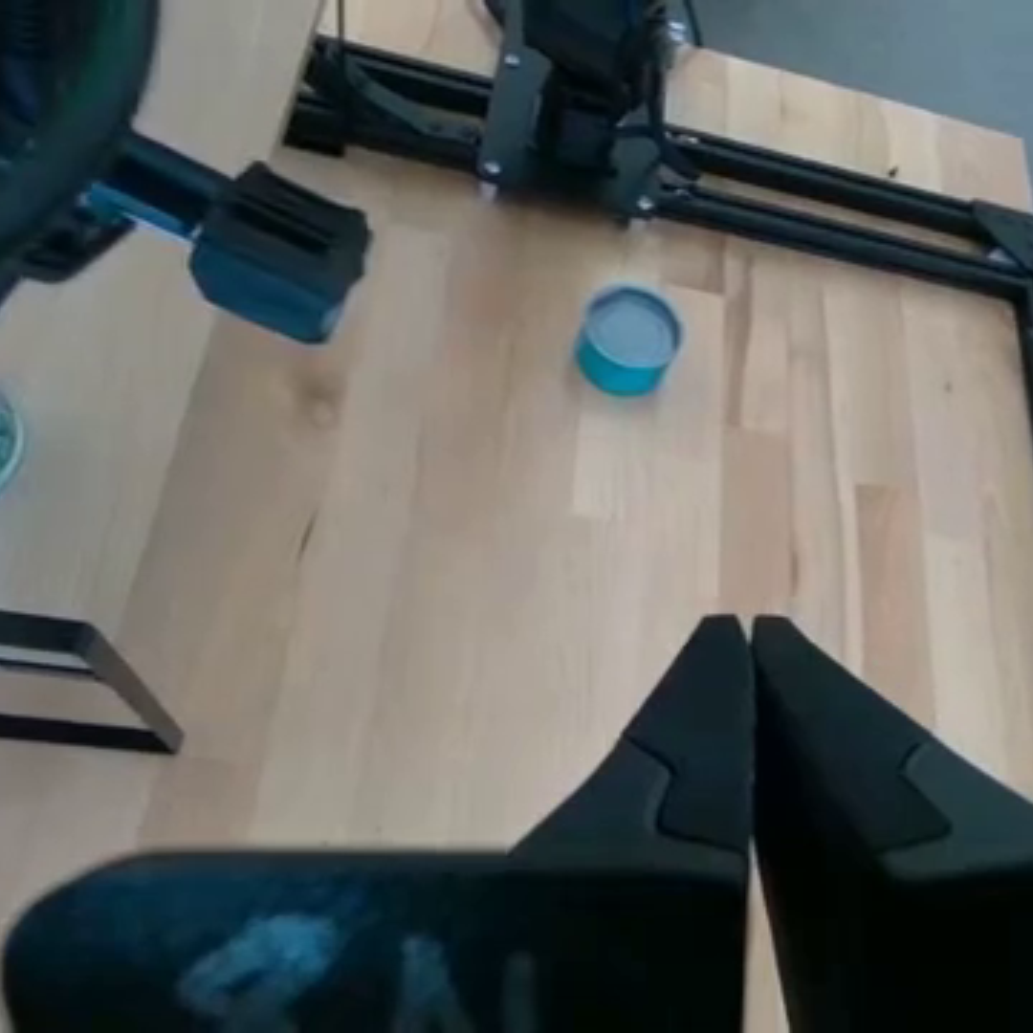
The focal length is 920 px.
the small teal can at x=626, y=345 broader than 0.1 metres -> no
